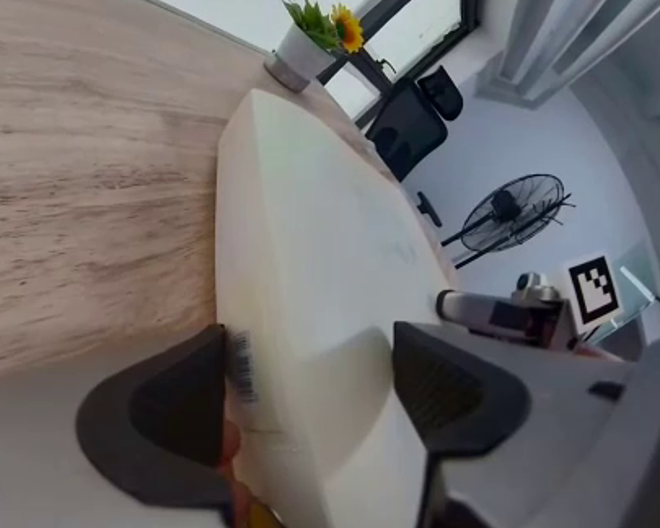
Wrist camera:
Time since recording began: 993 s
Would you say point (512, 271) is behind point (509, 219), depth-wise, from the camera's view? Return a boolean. True
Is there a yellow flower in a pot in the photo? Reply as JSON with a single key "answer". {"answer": "yes"}
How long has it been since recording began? 993 s
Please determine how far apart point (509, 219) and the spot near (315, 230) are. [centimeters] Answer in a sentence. The vector from point (509, 219) to the spot near (315, 230) has a length of 192.9 centimeters.
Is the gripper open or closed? Open, with its jaws apart.
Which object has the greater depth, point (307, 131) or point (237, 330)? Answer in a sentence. Of the pair point (307, 131) and point (237, 330), the one farther out is point (307, 131).
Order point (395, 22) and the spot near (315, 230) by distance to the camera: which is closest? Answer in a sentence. Between point (395, 22) and the spot near (315, 230), the one that comes first in depth is the spot near (315, 230).
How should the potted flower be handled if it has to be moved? Grip the pot gently, keeping it upright.
